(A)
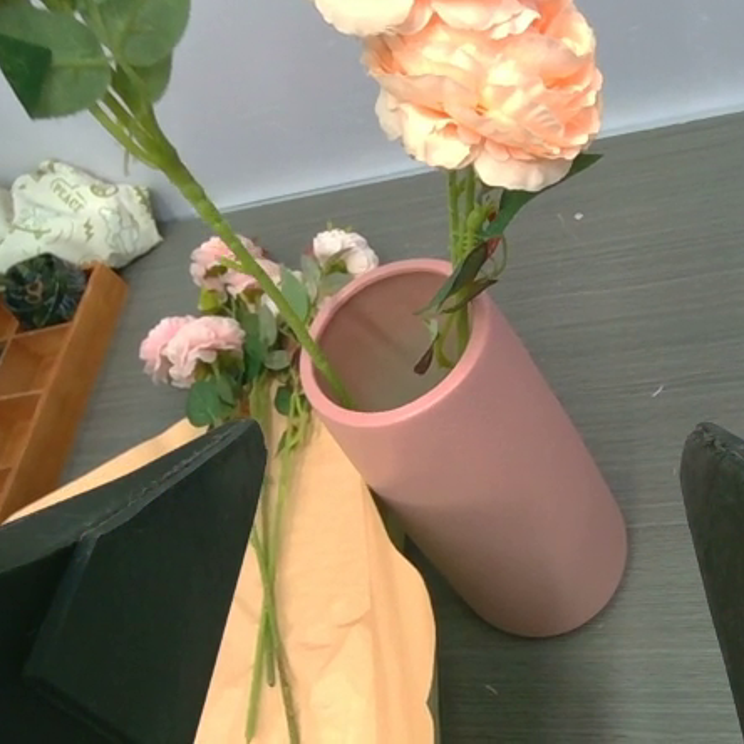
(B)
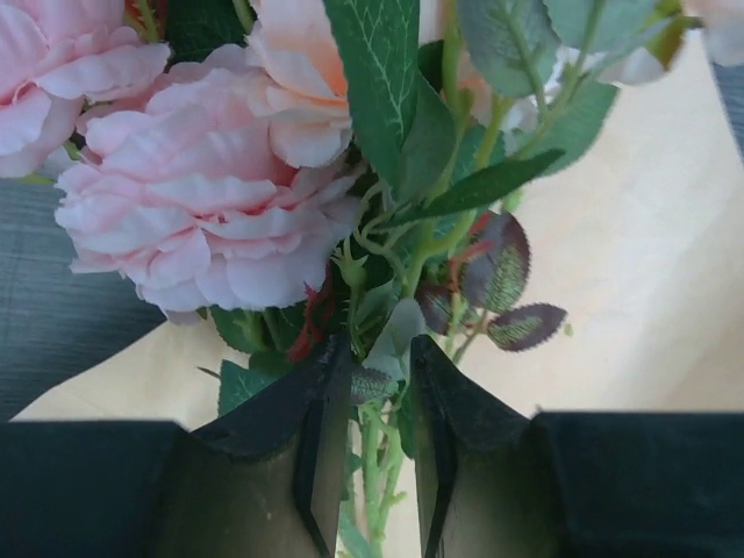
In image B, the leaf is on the right.
